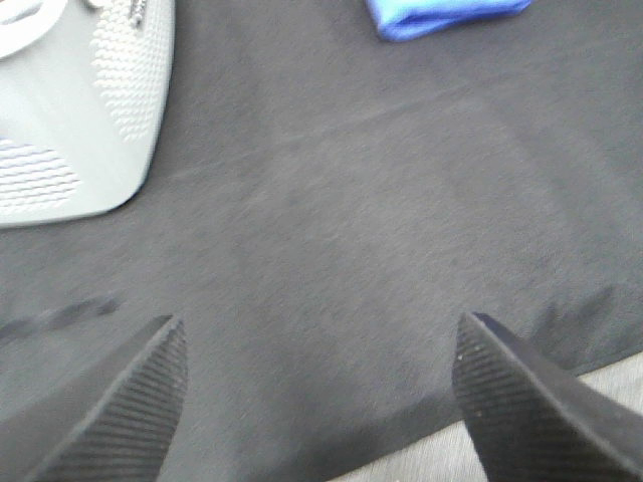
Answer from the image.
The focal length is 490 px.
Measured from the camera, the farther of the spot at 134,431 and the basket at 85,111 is the basket at 85,111.
